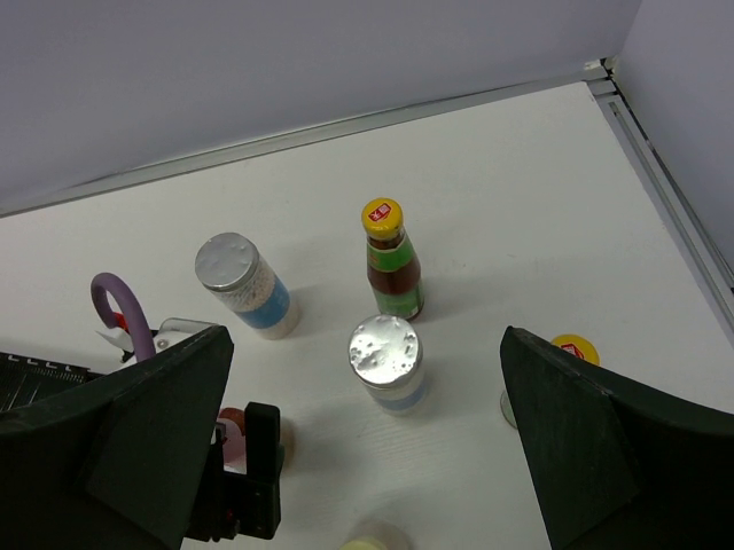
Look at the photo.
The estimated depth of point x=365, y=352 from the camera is 0.349 m.
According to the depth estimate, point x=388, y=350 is 0.348 m from the camera.
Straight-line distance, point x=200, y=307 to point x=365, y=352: 0.294 m.
